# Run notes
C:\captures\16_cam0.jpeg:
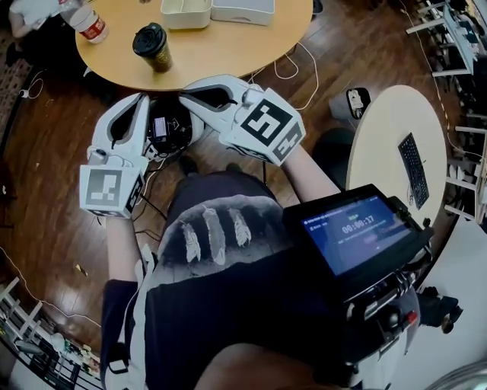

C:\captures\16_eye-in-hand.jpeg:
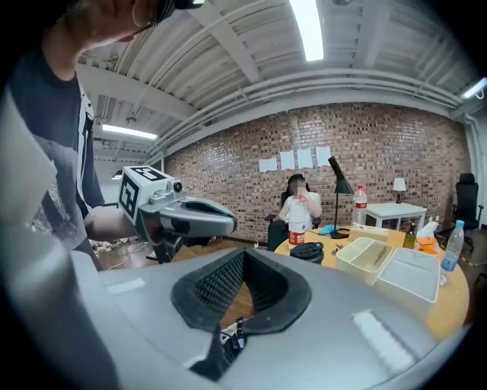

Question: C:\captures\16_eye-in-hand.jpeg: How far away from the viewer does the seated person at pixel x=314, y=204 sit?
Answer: 3.8 ft

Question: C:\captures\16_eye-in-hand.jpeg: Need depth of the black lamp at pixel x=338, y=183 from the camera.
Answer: 2.0 ft

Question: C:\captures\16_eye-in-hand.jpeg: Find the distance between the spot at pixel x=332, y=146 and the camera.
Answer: 4.5 ft

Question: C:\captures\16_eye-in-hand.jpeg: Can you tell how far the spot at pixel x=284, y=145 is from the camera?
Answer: 5.5 ft

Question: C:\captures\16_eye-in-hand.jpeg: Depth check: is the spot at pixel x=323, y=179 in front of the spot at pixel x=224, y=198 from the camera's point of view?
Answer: yep

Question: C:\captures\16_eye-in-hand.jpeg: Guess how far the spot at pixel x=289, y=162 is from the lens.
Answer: 5.5 ft

